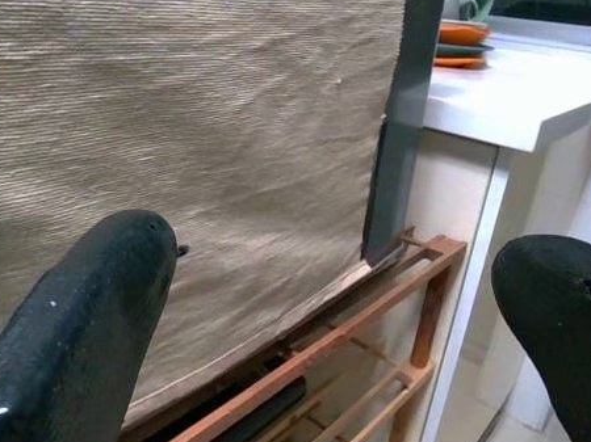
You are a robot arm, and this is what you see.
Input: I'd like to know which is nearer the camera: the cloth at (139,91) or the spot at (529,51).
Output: The cloth at (139,91)
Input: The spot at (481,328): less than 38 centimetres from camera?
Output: No
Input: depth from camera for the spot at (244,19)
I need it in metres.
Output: 0.267 metres
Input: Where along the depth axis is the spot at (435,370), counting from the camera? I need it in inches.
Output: 26.5 inches
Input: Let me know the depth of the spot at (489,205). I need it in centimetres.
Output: 58.6 centimetres
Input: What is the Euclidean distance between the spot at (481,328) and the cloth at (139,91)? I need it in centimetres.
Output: 60.8 centimetres
